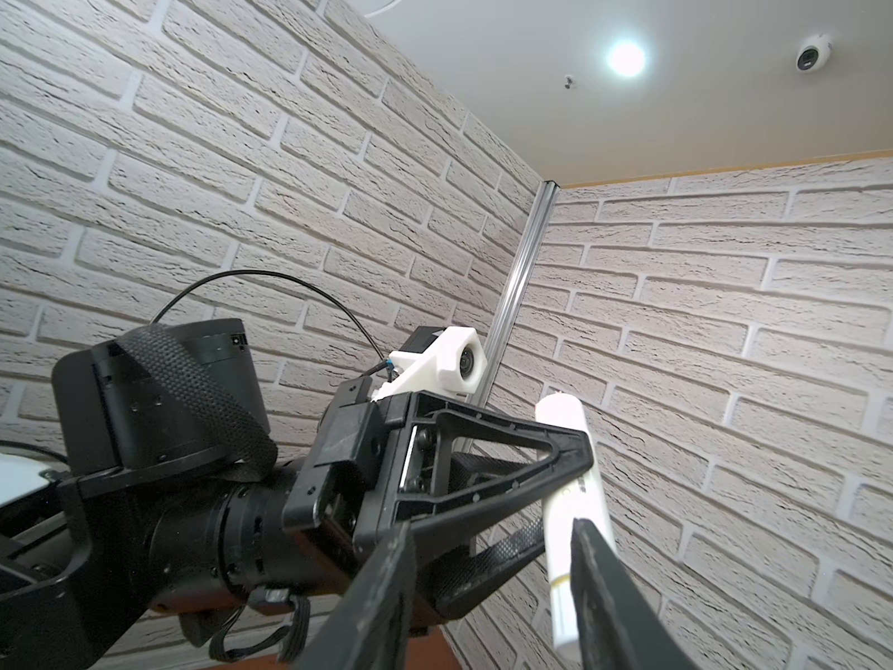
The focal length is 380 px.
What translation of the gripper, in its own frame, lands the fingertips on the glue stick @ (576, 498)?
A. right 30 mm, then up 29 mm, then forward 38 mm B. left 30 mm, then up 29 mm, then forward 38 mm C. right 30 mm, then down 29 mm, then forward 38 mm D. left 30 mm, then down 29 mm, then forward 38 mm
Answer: C
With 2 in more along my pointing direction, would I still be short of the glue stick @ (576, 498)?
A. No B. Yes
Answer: A
